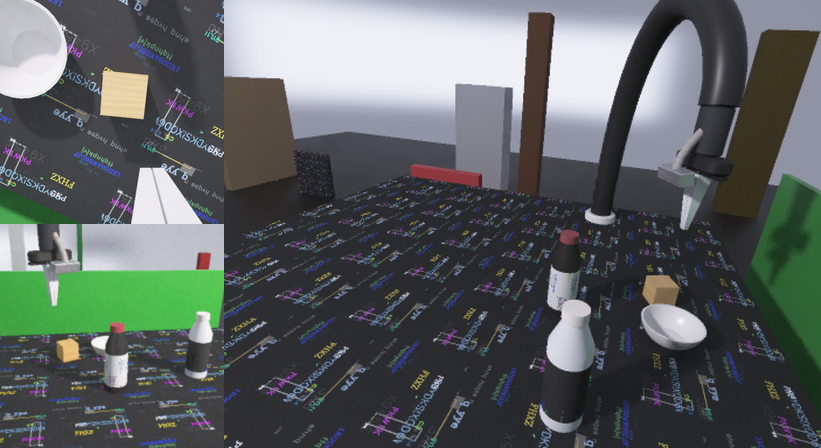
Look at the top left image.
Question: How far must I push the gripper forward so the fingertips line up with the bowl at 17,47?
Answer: 14.1 centimetres ahead.

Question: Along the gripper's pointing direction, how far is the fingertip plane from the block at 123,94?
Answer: Roughly 9.9 centimetres.

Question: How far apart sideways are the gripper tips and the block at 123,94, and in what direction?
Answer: From here, 1.8 centimetres to the left.

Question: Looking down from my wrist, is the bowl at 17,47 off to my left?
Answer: Yes

